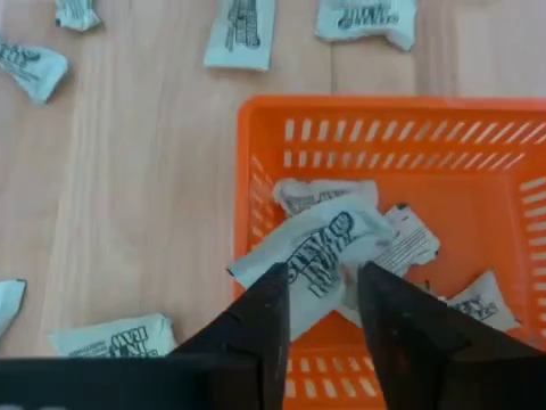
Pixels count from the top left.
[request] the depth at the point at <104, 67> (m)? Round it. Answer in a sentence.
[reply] The range from the camera to the point at <104, 67> is 0.21 m.
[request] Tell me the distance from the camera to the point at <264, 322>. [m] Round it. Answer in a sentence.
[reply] The estimated depth of the point at <264, 322> from the camera is 0.07 m.
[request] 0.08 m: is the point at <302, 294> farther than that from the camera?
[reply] yep
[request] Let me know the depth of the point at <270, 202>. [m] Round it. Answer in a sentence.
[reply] In camera coordinates, the point at <270, 202> has a depth of 0.17 m.
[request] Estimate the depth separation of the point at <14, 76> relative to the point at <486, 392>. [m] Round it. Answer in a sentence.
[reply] Depth-wise, the point at <14, 76> exceeds the point at <486, 392> by 0.16 m.
